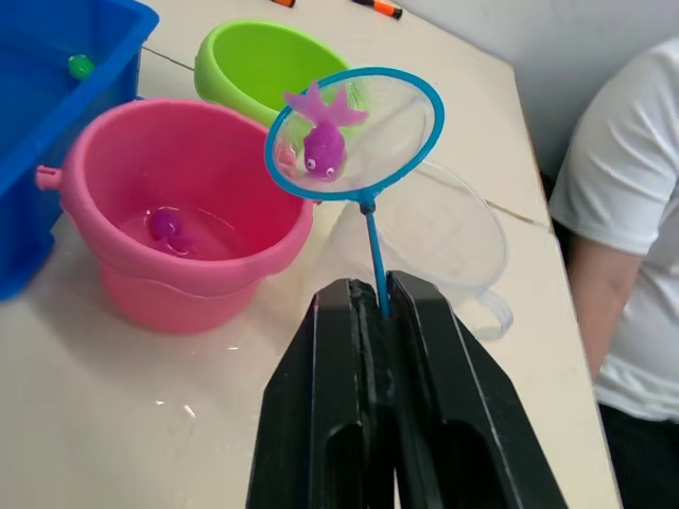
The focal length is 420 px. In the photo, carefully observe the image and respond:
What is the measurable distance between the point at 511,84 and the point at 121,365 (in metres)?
0.712

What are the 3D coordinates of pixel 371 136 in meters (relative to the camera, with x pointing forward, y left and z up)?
(0.176, -0.014, 0.049)

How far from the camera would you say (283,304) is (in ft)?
0.882

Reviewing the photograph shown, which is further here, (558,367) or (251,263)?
(558,367)

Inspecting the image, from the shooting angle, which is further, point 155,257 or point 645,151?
point 645,151

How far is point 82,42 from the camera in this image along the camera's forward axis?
0.930ft

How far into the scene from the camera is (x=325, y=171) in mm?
183

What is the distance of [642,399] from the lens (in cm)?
63.1

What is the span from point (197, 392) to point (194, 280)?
85 mm

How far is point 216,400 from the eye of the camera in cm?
22.5

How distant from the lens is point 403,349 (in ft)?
0.229

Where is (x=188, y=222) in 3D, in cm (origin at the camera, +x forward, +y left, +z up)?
(25.4, 9.2, 1.8)

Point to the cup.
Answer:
(446, 228)

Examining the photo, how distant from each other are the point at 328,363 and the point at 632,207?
0.610m

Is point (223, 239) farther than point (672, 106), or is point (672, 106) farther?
point (672, 106)

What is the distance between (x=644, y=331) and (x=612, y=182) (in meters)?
0.224

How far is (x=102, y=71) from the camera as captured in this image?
8.49 inches

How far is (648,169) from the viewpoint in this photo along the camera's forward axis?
516mm
